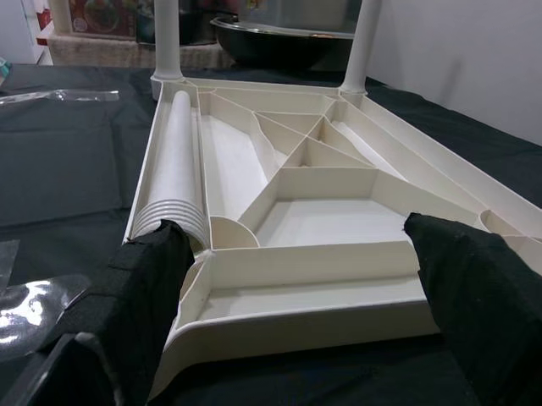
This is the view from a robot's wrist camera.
Q1. Can you tell how far the surface at (x=15, y=234) is from the camera (cm)? A rough figure will do. Digits only.
A1. 24

Q2. What's the range from the camera to the surface at (x=373, y=208) (cm)? A rough figure will do. Digits only.
A2. 34

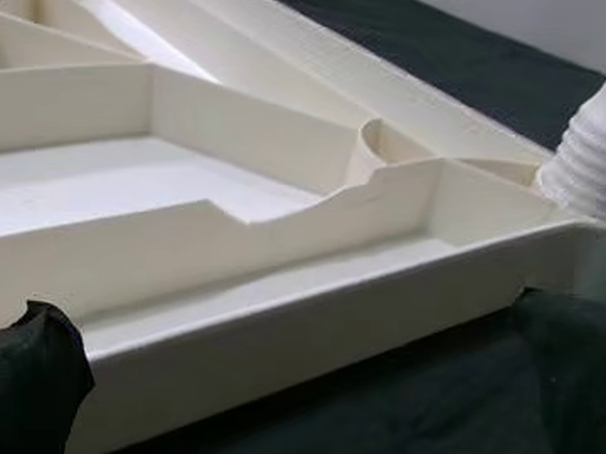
Q3. Can you tell how far the surface at (x=329, y=147) is from the camera (cm)? A rough figure will do. Digits only.
A3. 29

Q4. What's the range from the camera to the surface at (x=431, y=26) (cm)? A rough figure will do. Digits only.
A4. 61

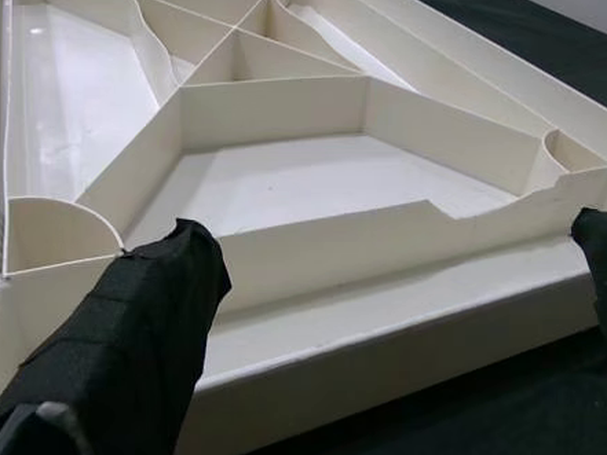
Q5. Can you tell how far the surface at (x=337, y=0) is from the camera (cm)? A rough figure will do. Digits only.
A5. 46

Q6. What's the range from the camera to the surface at (x=91, y=109) (cm)? A rough figure will do. Digits only.
A6. 29

